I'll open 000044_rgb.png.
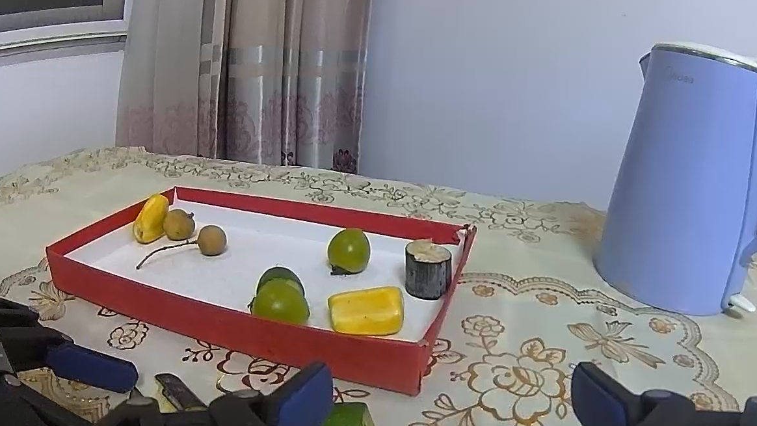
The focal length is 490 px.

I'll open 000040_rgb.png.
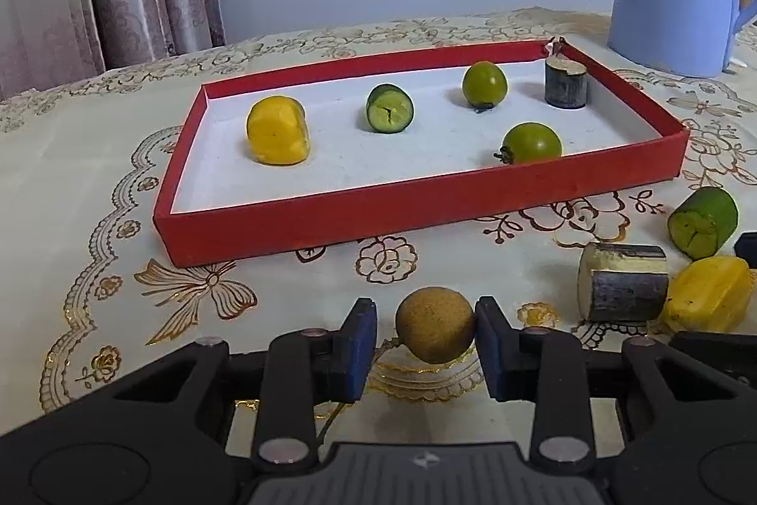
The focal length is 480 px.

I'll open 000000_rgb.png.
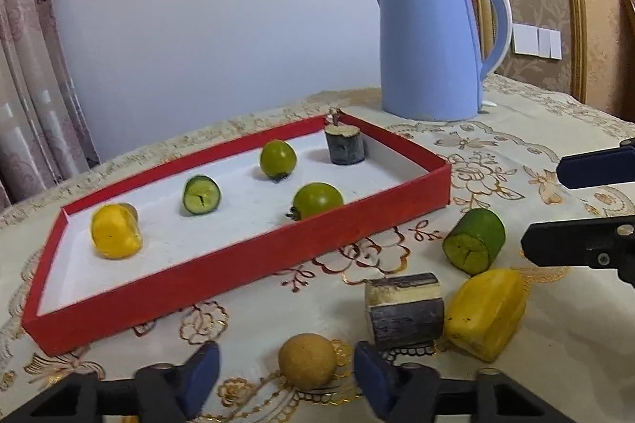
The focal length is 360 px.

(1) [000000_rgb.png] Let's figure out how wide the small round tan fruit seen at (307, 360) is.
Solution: 26 mm, roughly.
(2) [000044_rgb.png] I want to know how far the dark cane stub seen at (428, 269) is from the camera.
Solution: 353 mm.
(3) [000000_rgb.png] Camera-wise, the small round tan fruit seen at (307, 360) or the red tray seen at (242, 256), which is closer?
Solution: The small round tan fruit.
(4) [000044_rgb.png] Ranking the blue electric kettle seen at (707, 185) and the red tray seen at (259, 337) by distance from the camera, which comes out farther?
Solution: That's the blue electric kettle.
